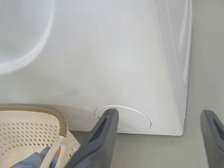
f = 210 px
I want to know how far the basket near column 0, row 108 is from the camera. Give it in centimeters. 45.2 centimeters.
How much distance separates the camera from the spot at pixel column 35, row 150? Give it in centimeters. 52.5 centimeters.
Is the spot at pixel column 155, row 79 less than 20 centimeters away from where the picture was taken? No.
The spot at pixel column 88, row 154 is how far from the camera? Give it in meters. 0.071 meters.
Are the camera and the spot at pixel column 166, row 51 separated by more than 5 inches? Yes.
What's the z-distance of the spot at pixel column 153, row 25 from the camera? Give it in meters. 0.204 meters.
